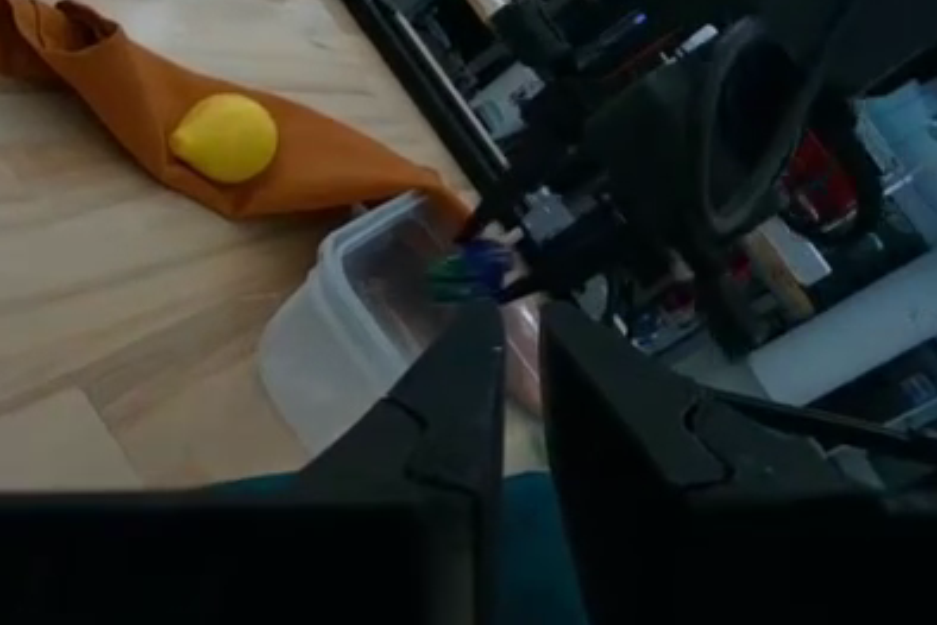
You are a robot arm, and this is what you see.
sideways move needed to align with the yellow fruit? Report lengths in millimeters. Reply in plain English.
Maybe 120 mm to the left.
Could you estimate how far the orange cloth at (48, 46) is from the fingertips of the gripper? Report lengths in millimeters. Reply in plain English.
Estimated at 268 mm.
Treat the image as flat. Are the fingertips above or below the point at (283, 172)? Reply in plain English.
The fingertips appear below the point at (283, 172) in the image.
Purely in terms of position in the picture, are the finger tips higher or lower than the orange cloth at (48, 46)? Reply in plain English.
The finger tips are lower in the picture.
